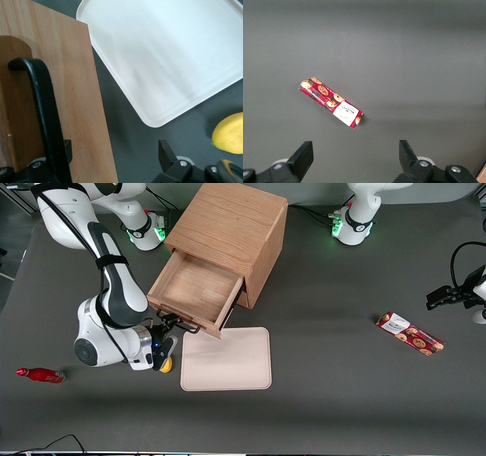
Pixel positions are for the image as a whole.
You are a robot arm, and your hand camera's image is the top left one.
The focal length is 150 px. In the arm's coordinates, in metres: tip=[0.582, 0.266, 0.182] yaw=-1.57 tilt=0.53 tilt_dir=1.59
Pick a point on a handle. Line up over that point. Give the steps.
Handle: at (42, 106)
Spot straight below the gripper: (164, 104)
Offset right in the picture ~ -0.016 m
Offset up in the picture ~ 0.050 m
Picture right, in the arm's axes = (cos(yaw), sin(yaw)) = (cos(-1.57), sin(-1.57)) = (0.001, -1.000)
Picture up, in the arm's axes = (-sin(yaw), cos(yaw)) = (1.000, 0.001)
Move = offset right * picture right + offset up * picture up = -0.016 * (0.001, -1.000) + 0.050 * (1.000, 0.001) = (0.050, 0.016) m
New position = tip + move = (0.582, 0.266) + (0.050, 0.016) = (0.632, 0.282) m
Distance to move = sqrt(0.050**2 + 0.016**2) = 0.052 m
Lined up before moving (within 0.02 m)? 0.052 >= 0.02, so no
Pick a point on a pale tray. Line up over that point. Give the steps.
Pale tray: at (167, 57)
Spot straight below the gripper: (164, 104)
Offset right in the picture ~ 0.004 m
Offset up in the picture ~ 0.100 m
Picture right, in the arm's axes = (cos(yaw), sin(yaw)) = (cos(-1.57), sin(-1.57)) = (0.001, -1.000)
Picture up, in the arm's axes = (-sin(yaw), cos(yaw)) = (1.000, 0.001)
Move = offset right * picture right + offset up * picture up = 0.004 * (0.001, -1.000) + 0.100 * (1.000, 0.001) = (0.100, -0.004) m
New position = tip + move = (0.582, 0.266) + (0.100, -0.004) = (0.682, 0.262) m
Distance to move = sqrt(0.100**2 + (-0.004)**2) = 0.100 m
Lined up before moving (within 0.02 m)? 0.100 >= 0.02, so no
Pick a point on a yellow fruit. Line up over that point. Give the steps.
Yellow fruit: at (229, 133)
Spot straight below the gripper: (164, 104)
Offset right in the picture ~ 0.117 m
Offset up in the picture ~ -0.029 m
Picture right, in the arm's axes = (cos(yaw), sin(yaw)) = (cos(-1.57), sin(-1.57)) = (0.001, -1.000)
Picture up, in the arm's axes = (-sin(yaw), cos(yaw)) = (1.000, 0.001)
Move = offset right * picture right + offset up * picture up = 0.117 * (0.001, -1.000) + (-0.029) * (1.000, 0.001) = (-0.029, -0.117) m
New position = tip + move = (0.582, 0.266) + (-0.029, -0.117) = (0.553, 0.149) m
Distance to move = sqrt((-0.029)**2 + (-0.117)**2) = 0.121 m
Lined up before moving (within 0.02 m)? 0.121 >= 0.02, so no
